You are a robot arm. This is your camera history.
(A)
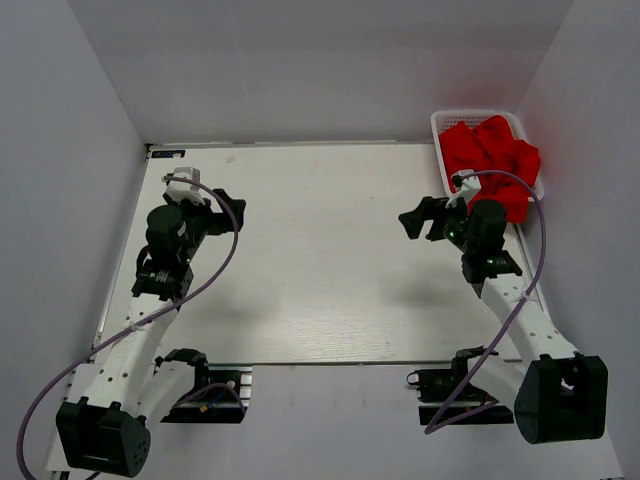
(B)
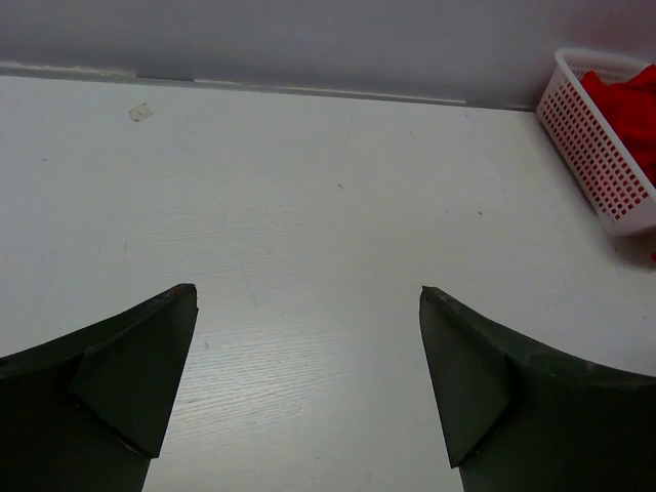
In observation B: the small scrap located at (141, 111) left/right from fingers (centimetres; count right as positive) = -21.9
